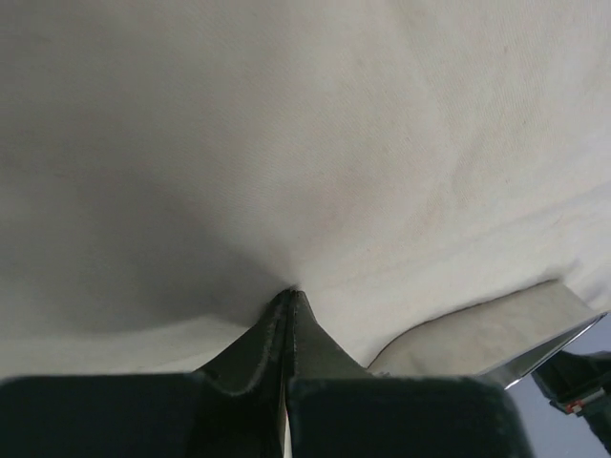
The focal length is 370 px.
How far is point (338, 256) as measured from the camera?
0.449 feet

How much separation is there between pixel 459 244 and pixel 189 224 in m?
0.133

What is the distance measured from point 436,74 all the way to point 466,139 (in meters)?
0.033

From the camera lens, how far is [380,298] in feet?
0.597

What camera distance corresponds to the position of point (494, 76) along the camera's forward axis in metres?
0.105

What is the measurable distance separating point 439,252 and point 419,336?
85 mm

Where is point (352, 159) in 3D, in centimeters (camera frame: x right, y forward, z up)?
(1.1, 10.4, 2.0)

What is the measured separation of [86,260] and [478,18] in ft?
0.363

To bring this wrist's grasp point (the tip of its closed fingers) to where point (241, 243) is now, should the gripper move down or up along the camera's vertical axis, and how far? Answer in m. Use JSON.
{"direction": "up", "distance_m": 0.021}

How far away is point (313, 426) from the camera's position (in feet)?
0.102

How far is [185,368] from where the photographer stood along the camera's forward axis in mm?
147

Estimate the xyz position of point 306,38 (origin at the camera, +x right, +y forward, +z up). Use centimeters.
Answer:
(-0.1, 7.4, 3.9)

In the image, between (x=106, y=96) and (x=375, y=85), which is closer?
(x=106, y=96)

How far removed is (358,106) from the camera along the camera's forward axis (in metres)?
0.092

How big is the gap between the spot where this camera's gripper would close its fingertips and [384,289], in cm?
5.2

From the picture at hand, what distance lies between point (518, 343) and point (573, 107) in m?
0.172

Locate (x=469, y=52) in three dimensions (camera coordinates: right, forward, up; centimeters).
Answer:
(4.1, 9.5, 4.6)

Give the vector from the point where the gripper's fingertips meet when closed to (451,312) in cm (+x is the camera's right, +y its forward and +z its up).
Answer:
(10.4, 10.7, -3.1)

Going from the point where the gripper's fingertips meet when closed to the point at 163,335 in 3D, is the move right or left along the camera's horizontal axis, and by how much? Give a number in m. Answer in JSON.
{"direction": "left", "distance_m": 0.041}

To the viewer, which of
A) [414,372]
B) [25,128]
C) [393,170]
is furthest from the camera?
[414,372]

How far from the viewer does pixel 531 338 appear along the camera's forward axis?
0.840ft

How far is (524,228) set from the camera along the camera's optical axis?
0.663ft

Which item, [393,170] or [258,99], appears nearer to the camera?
[258,99]

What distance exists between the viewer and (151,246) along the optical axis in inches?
3.69

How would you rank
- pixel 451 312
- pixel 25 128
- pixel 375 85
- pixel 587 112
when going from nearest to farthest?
1. pixel 25 128
2. pixel 375 85
3. pixel 587 112
4. pixel 451 312

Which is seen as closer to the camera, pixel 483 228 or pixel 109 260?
pixel 109 260

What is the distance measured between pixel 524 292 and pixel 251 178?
28.4 centimetres
